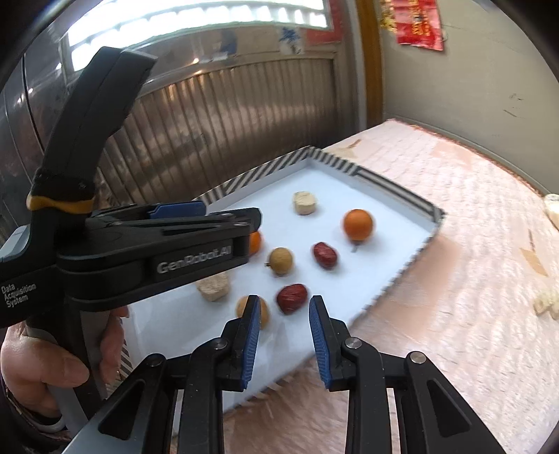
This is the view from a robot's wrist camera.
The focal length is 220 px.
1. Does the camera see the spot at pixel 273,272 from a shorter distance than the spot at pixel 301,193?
Yes.
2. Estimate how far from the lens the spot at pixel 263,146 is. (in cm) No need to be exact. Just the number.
46
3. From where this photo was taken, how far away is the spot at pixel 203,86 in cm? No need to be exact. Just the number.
29
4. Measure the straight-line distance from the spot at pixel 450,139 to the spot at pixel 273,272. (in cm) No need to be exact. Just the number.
60
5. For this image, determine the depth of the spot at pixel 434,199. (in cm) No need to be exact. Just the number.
24
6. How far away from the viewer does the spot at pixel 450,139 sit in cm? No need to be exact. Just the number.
40
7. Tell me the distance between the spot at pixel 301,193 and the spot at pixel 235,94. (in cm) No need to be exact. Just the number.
28
